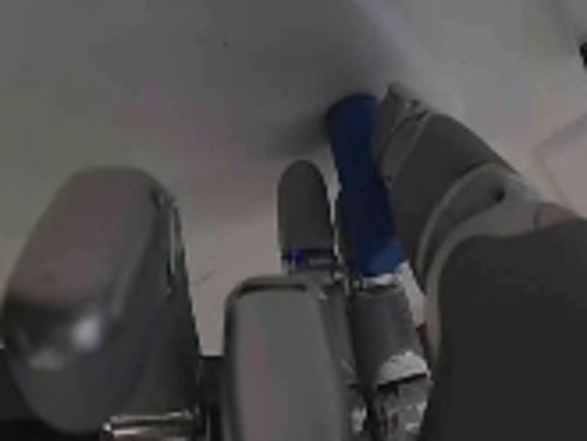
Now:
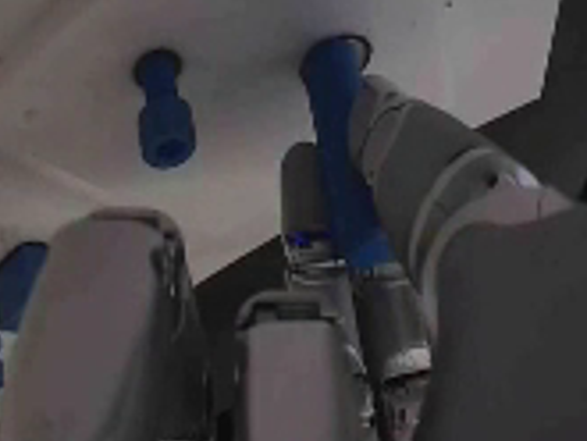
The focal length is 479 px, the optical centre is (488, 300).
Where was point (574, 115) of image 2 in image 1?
out of view
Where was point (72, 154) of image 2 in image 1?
[559, 173]
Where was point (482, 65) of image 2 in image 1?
out of view
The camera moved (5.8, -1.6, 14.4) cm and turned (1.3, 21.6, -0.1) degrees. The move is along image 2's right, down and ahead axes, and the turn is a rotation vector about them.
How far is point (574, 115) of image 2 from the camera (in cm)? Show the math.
In image 1: out of view, so can't triangulate
Estimated depth ≈ 29.3 cm
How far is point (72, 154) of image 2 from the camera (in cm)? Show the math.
In image 1: (559, 173)
Lens distortion: too large to triangulate
Estimated depth ≈ 9.9 cm
